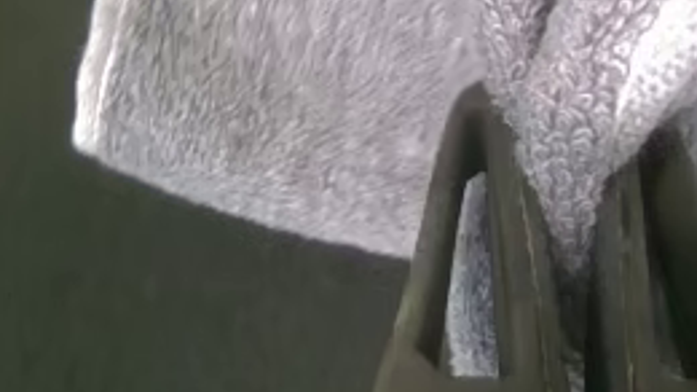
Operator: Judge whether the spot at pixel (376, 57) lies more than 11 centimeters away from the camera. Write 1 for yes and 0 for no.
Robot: 1
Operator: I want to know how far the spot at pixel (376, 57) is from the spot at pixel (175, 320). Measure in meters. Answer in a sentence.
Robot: Going straight from the spot at pixel (376, 57) to the spot at pixel (175, 320) covers 0.076 meters.
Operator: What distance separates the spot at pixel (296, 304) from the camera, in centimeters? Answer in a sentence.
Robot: The spot at pixel (296, 304) has a depth from the camera of 19.8 centimeters.
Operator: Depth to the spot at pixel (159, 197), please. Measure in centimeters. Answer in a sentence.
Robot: The depth of the spot at pixel (159, 197) is 19.9 centimeters.
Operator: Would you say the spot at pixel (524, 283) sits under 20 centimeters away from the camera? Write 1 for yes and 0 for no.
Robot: 1
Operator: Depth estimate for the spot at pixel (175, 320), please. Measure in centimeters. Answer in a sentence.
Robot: The distance between the lens and the spot at pixel (175, 320) is 20.3 centimeters.
